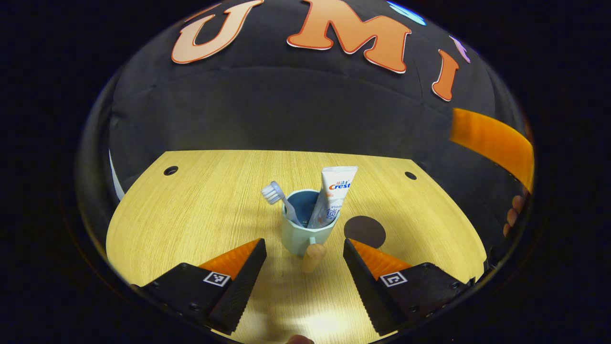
From where the picture was taken, pixel (241, 195) is about 0.344 m away.
Between the cup at (305, 234) and pixel (261, 269), the distance is 0.122 m.
The cup at (305, 234) sits 0.182 m from the camera.
